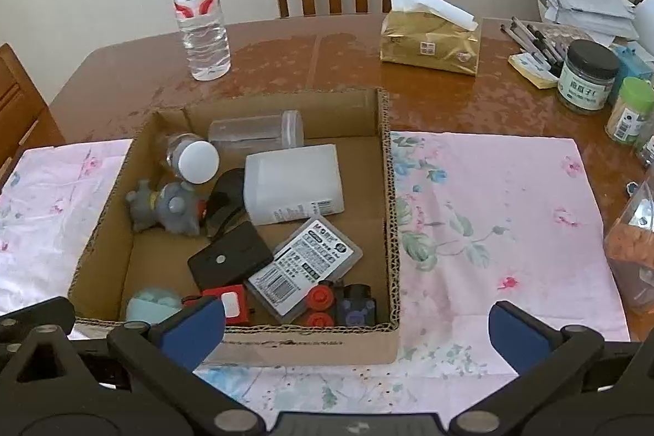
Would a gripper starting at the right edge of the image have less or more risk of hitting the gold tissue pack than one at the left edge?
more
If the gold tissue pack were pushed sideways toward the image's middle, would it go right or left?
left
